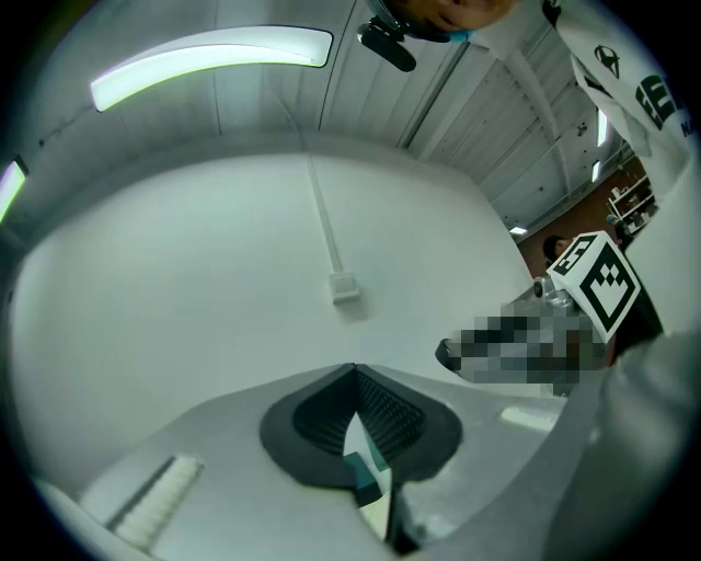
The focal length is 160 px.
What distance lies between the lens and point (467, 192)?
1.292 meters

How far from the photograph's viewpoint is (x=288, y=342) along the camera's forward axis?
1.421 feet

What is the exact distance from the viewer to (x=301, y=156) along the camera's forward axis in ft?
2.493

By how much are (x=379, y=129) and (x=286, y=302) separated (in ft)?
4.798

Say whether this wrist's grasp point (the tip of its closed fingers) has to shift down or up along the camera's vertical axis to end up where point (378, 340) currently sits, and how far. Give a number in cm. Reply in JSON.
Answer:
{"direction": "down", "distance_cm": 13.1}

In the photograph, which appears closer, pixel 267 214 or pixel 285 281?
pixel 285 281

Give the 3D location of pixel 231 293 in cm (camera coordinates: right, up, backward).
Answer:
(-35.9, -3.1, -43.0)

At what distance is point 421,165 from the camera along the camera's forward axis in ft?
3.810

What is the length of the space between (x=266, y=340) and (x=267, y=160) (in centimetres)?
85.3

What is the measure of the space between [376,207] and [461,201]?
93.6 centimetres

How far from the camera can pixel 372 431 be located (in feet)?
0.253

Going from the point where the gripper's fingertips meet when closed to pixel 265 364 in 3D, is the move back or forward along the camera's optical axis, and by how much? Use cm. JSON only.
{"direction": "forward", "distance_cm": 28.2}

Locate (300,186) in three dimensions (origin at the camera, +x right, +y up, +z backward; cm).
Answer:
(-23.0, 43.0, -66.3)

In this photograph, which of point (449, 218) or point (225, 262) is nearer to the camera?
point (225, 262)

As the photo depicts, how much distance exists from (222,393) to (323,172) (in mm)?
976

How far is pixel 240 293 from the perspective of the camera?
0.438 metres

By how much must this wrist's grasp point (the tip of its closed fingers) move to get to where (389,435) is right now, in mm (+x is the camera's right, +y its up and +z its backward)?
(10, -23, 46)

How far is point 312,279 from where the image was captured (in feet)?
1.716

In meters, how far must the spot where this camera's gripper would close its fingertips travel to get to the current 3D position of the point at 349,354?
0.394

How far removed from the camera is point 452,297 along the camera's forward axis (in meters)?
0.684

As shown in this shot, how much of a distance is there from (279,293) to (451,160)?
212.9cm

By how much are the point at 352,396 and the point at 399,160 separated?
4.729 feet

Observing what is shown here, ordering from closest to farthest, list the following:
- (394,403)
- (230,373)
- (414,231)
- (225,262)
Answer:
(394,403) → (230,373) → (225,262) → (414,231)

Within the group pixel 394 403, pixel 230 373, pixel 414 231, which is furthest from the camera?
pixel 414 231

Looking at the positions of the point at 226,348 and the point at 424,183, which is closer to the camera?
the point at 226,348

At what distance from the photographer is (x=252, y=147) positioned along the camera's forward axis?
27.42 inches

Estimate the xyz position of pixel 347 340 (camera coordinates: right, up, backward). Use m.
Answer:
(-0.013, -0.173, -0.484)
